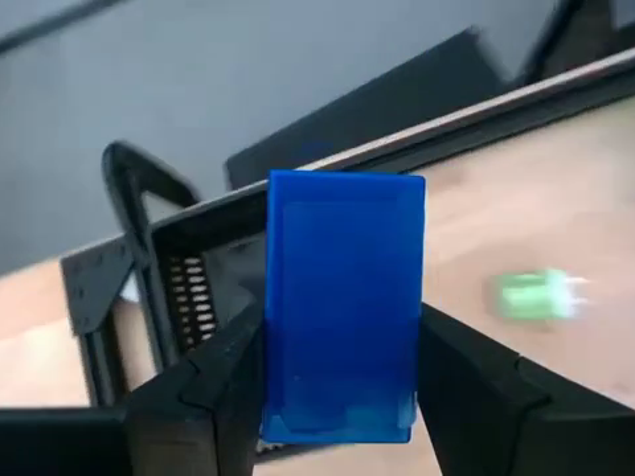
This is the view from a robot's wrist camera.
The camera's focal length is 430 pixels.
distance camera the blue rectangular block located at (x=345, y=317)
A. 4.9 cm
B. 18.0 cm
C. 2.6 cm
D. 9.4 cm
D
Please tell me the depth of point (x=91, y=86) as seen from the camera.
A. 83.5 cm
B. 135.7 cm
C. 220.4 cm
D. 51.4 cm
B
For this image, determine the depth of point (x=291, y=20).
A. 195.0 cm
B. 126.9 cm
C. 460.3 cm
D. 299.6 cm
B
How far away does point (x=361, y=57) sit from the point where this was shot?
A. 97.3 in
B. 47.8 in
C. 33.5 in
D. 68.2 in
B
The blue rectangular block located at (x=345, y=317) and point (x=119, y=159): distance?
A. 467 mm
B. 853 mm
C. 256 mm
C
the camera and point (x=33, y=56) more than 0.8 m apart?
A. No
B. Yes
B
